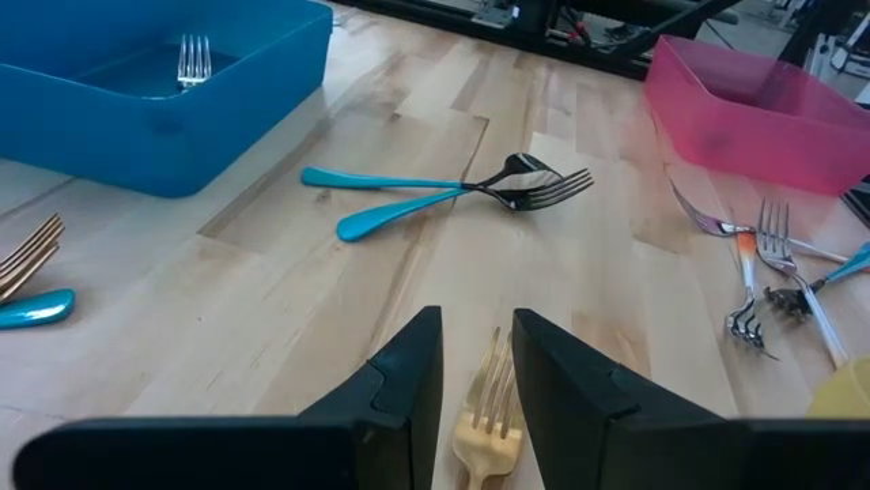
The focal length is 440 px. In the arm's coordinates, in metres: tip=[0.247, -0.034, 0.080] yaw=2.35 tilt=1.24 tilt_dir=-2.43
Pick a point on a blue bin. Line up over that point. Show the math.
Blue bin: pixel (101, 123)
Spot straight below the gripper: (417, 486)
Error right in the picture ~ -0.186 m
Error up in the picture ~ 0.149 m
Picture right, in the arm's axes = (cos(yaw), sin(yaw)) = (cos(2.35), sin(2.35)) = (-0.703, 0.711)
Picture up, in the arm's axes = (-sin(yaw), cos(yaw)) = (-0.711, -0.703)
Move = error right * picture right + error up * picture up = -0.186 * (-0.703, 0.711) + 0.149 * (-0.711, -0.703) = (0.025, -0.237) m
Target = tip + move = (0.247, -0.034) + (0.025, -0.237) = (0.272, -0.271) m
Distance to move = sqrt(0.025**2 + (-0.237)**2) = 0.238 m
Lined up already (within 0.02 m)? 0.238 >= 0.02, so no
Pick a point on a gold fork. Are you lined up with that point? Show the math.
Gold fork: pixel (491, 423)
Spot straight below the gripper: (417, 486)
Error right in the picture ~ 0.030 m
Error up in the picture ~ 0.025 m
Picture right, in the arm's axes = (cos(yaw), sin(yaw)) = (cos(2.35), sin(2.35)) = (-0.703, 0.711)
Picture up, in the arm's axes = (-sin(yaw), cos(yaw)) = (-0.711, -0.703)
Move = error right * picture right + error up * picture up = 0.030 * (-0.703, 0.711) + 0.025 * (-0.711, -0.703) = (-0.039, 0.004) m
Target = tip + move = (0.247, -0.034) + (-0.039, 0.004) = (0.208, -0.030) m
Distance to move = sqrt((-0.039)**2 + 0.004**2) = 0.039 m
Lined up (within 0.02 m)? 0.039 >= 0.02, so no
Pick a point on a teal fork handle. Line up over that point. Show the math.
Teal fork handle: pixel (360, 223)
Spot straight below the gripper: (417, 486)
Error right in the picture ~ -0.043 m
Error up in the picture ~ 0.148 m
Picture right, in the arm's axes = (cos(yaw), sin(yaw)) = (cos(2.35), sin(2.35)) = (-0.703, 0.711)
Picture up, in the arm's axes = (-sin(yaw), cos(yaw)) = (-0.711, -0.703)
Move = error right * picture right + error up * picture up = -0.043 * (-0.703, 0.711) + 0.148 * (-0.711, -0.703) = (-0.075, -0.135) m
Target = tip + move = (0.247, -0.034) + (-0.075, -0.135) = (0.172, -0.169) m
Distance to move = sqrt((-0.075)**2 + (-0.135)**2) = 0.154 m
Lined up already (within 0.02 m)? 0.154 >= 0.02, so no
